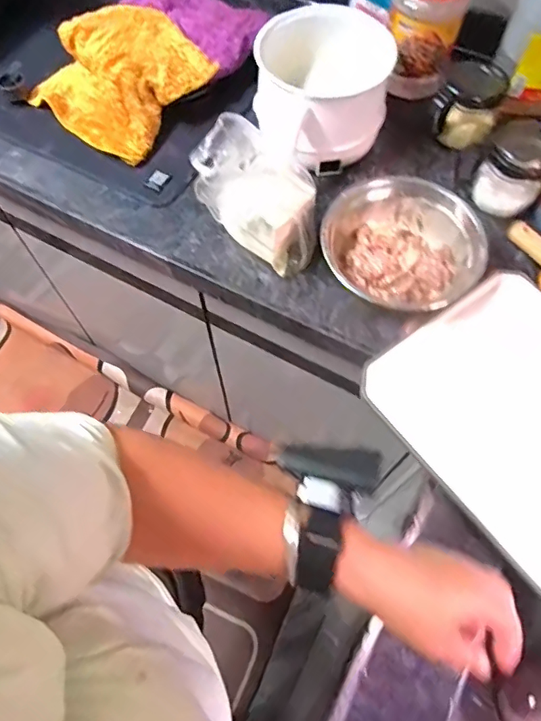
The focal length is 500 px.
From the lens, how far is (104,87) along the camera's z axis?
72.8 cm

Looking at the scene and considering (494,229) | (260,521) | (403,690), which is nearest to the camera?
(260,521)

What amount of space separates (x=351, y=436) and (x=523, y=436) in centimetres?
67.1

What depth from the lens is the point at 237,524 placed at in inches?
13.28

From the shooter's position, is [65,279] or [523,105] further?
[65,279]

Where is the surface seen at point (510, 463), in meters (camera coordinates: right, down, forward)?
(0.261, 0.112, 0.554)

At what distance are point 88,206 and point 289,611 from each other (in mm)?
910

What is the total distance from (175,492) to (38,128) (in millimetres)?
635

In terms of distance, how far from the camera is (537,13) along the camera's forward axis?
61.1 centimetres

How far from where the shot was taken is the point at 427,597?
12.51 inches

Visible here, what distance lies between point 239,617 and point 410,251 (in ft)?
2.90

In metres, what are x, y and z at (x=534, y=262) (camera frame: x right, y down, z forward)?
(0.311, -0.116, 0.599)

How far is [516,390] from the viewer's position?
0.59 metres

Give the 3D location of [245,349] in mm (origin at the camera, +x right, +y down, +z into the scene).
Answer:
(-65, -28, 1293)

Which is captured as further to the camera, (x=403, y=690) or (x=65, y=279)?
(x=65, y=279)

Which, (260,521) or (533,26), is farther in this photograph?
(533,26)

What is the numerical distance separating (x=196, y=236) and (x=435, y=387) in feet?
1.15

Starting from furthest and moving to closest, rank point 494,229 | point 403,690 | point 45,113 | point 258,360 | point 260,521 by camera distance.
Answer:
point 258,360
point 45,113
point 494,229
point 403,690
point 260,521

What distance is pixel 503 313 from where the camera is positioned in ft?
1.95

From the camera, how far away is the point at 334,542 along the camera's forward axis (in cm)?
31.8

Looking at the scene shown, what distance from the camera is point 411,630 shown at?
1.012 feet

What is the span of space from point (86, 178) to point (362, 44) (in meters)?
0.39

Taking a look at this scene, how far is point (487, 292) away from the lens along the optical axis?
59.5cm
